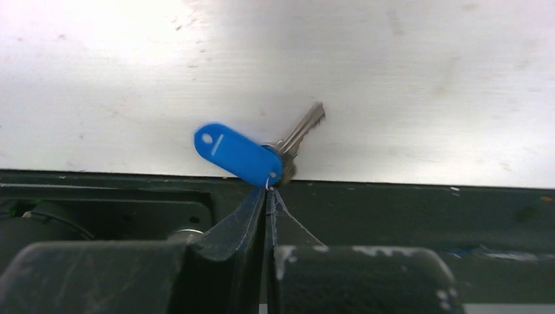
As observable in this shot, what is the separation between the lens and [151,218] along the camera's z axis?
176 mm

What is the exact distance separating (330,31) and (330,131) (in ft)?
0.161

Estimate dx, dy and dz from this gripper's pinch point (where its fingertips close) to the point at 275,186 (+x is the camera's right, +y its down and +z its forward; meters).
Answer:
(0.005, -0.002, 0.017)

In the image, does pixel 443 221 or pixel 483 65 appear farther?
pixel 443 221

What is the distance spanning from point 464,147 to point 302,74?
102 mm

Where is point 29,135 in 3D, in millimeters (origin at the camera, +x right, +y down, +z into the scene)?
(-127, -13, 144)

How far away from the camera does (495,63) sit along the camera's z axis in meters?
0.130

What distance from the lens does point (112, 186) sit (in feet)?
0.542

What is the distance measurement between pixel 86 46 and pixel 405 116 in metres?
0.152

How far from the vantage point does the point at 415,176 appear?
0.548ft

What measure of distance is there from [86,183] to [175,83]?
0.283ft

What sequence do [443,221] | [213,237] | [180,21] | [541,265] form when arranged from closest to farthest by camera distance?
1. [213,237]
2. [180,21]
3. [443,221]
4. [541,265]

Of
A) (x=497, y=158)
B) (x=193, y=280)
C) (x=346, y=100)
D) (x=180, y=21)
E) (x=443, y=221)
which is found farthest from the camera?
(x=443, y=221)

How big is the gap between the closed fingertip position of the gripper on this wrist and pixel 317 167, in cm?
3.4

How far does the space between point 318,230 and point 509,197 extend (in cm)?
12.4

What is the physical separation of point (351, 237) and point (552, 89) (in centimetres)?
13.5

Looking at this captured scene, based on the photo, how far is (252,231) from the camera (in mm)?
89

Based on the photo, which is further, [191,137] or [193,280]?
[191,137]

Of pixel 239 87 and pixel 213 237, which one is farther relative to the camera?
pixel 239 87

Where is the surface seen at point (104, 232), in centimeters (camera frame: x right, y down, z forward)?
(-10.9, 4.6, 17.8)

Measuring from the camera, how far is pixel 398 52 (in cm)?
12.6

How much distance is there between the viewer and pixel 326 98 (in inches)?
5.41

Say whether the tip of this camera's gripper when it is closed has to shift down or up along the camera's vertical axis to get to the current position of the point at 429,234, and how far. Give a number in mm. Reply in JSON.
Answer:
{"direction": "down", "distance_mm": 35}

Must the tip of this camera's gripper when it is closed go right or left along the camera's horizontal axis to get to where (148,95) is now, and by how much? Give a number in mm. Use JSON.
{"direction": "left", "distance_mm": 56}

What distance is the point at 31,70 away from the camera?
126 millimetres

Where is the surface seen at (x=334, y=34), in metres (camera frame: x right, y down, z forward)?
(0.025, -0.054, 0.121)

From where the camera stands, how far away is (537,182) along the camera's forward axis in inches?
6.82
